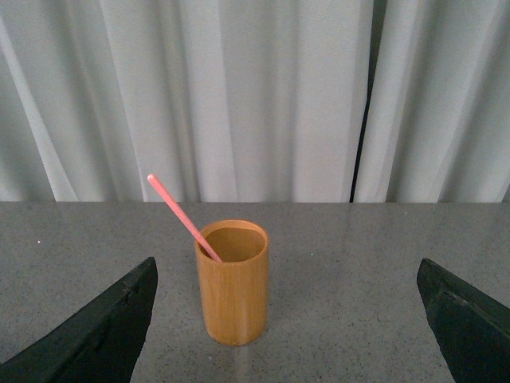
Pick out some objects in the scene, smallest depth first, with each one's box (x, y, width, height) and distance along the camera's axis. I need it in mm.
pink straw: [147, 174, 75, 88], 302 mm
orange cup: [194, 219, 75, 126], 328 mm
white curtain: [0, 0, 510, 202], 584 mm

